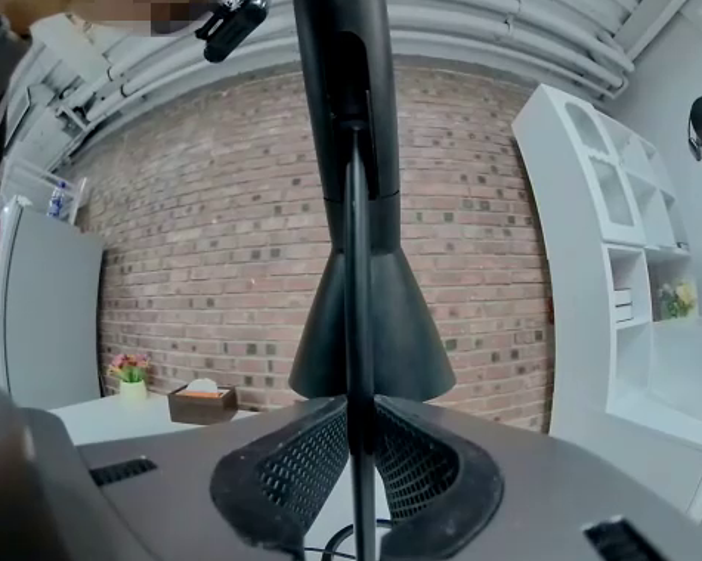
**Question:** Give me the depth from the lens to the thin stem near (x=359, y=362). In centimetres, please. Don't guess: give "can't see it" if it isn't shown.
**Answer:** About 10.6 centimeters.

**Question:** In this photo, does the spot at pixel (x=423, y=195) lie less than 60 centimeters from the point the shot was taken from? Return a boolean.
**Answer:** False

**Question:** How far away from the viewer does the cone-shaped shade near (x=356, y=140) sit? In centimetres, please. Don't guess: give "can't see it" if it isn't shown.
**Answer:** About 12.2 centimeters.

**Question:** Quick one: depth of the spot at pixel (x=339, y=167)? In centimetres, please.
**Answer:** About 12.8 centimeters.

